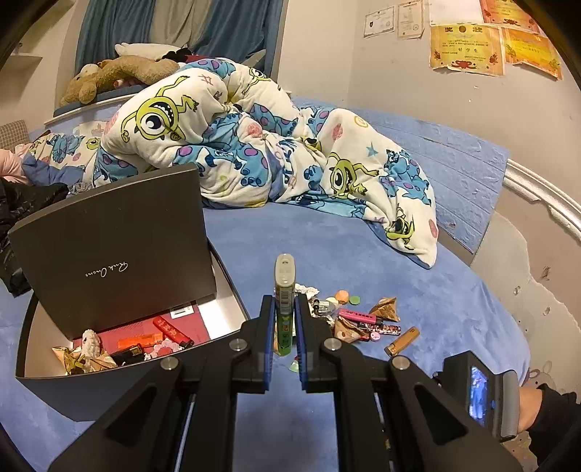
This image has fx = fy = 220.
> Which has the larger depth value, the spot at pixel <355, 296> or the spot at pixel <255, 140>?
spot at pixel <255, 140>
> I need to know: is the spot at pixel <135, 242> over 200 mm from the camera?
yes
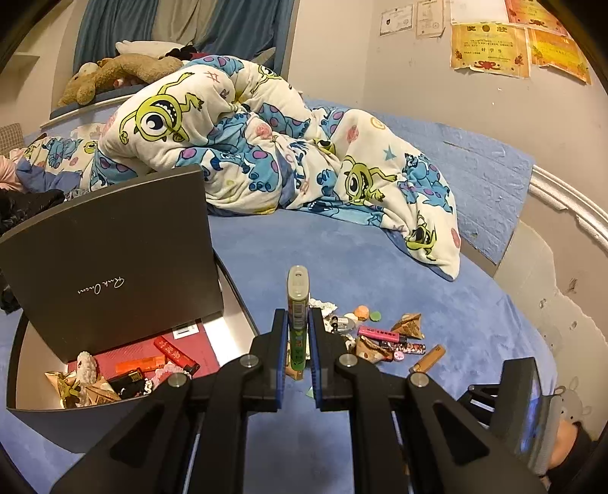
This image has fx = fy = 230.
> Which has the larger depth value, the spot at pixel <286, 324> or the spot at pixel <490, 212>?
spot at pixel <490, 212>
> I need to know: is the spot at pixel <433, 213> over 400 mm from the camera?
yes
